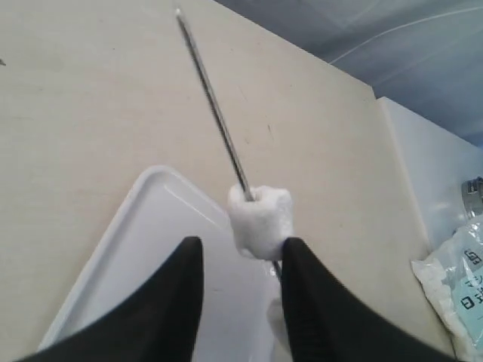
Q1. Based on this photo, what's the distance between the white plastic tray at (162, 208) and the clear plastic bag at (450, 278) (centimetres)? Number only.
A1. 59.2

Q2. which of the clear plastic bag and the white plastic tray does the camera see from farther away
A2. clear plastic bag

